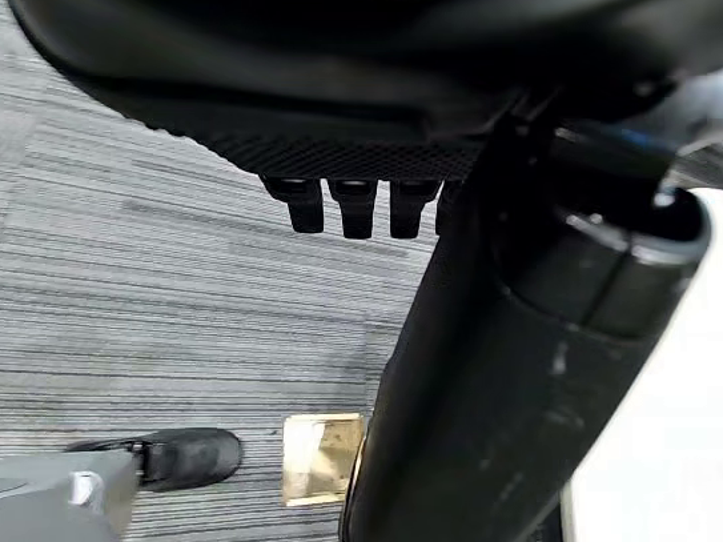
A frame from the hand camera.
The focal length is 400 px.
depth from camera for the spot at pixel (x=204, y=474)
It's roughly 49.3 cm from the lens.
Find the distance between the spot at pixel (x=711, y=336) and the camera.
Its depth is about 36.4 cm.
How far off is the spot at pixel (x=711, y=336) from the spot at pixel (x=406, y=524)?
Roughly 44.6 cm in a straight line.
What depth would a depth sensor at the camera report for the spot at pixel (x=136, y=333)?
Maybe 55.0 cm.
